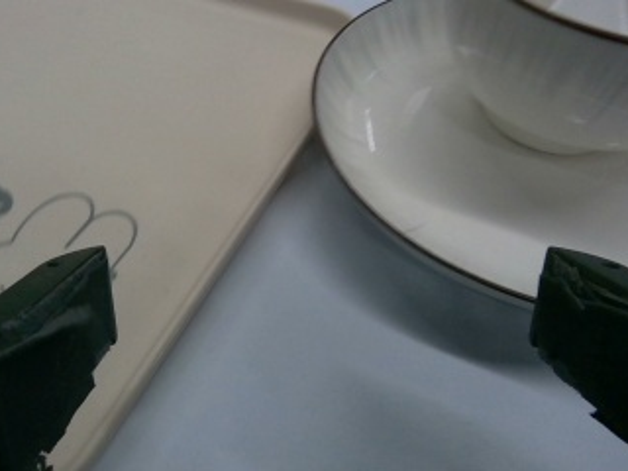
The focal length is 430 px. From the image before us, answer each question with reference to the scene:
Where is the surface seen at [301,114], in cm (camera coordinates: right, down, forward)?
(-0.6, -5.8, 20.5)

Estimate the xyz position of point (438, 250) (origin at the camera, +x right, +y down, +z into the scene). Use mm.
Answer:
(44, 5, 155)

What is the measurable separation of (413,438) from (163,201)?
5.02 inches

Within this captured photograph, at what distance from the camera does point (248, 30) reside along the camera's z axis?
243 millimetres

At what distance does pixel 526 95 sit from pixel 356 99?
73mm

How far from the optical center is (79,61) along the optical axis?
22.6cm

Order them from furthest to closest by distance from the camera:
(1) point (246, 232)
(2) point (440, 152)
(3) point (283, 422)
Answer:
1. (2) point (440, 152)
2. (1) point (246, 232)
3. (3) point (283, 422)

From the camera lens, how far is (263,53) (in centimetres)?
23.2

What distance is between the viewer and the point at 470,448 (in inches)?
5.21

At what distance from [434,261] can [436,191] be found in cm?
5.7

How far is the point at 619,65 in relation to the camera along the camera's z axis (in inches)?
4.87

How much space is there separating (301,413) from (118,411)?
57mm

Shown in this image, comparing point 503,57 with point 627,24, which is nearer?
point 503,57

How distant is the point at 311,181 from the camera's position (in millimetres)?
186

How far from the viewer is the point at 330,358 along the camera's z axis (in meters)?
0.146

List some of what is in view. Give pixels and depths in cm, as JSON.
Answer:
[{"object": "saucer", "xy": [417, 167], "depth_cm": 18.3}, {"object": "rabbit drawing", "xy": [24, 252], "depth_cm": 15.9}]

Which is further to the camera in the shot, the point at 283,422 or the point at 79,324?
the point at 283,422

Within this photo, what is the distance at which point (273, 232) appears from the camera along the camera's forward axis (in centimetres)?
17.2
